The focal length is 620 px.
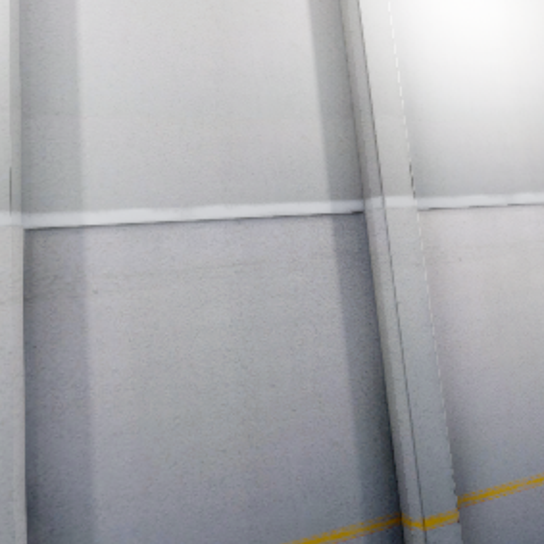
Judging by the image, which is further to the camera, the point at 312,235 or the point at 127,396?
the point at 312,235

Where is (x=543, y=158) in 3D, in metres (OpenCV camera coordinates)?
(3.34, -1.46, 7.71)

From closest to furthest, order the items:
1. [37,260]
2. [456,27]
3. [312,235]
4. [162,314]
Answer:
[37,260] → [162,314] → [312,235] → [456,27]

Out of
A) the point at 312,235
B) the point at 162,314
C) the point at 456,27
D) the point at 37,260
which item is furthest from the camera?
the point at 456,27

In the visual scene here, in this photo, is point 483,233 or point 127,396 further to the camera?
point 483,233

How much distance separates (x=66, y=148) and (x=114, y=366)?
1.93 m

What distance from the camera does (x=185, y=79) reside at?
575 cm

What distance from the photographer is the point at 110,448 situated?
215 inches

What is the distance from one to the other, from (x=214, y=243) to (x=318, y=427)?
2.00 metres

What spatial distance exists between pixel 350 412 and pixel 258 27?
3967mm

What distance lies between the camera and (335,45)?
6.49 meters

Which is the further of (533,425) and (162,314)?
(533,425)

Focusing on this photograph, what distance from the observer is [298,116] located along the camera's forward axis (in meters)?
6.27

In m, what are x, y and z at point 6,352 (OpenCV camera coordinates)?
(-2.07, 0.58, 4.88)

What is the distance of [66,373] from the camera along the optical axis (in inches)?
208

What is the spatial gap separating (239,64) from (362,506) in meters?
4.43

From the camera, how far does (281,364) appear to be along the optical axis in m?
6.13

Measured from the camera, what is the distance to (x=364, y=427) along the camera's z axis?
6504 mm

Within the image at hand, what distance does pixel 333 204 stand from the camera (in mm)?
6421

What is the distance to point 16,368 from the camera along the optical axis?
194 inches

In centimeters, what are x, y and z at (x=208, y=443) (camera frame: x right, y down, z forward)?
(-58, 143, 582)

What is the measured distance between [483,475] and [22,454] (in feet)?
15.2

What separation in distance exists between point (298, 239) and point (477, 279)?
88.9 inches
